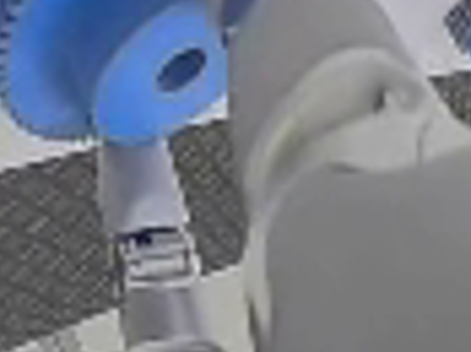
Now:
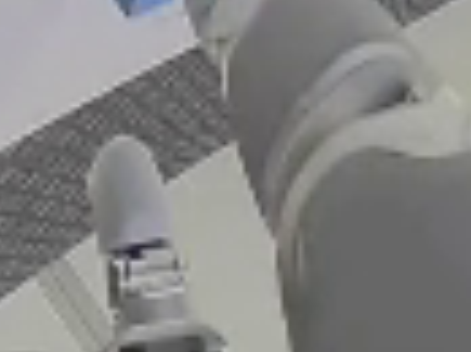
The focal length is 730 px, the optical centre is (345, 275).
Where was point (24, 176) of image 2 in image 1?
out of view
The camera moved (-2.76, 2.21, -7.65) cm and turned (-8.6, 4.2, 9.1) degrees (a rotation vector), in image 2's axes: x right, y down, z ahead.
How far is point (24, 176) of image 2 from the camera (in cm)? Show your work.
Match in image 1: out of view, so can't triangulate
Depth ≈ 23.4 cm
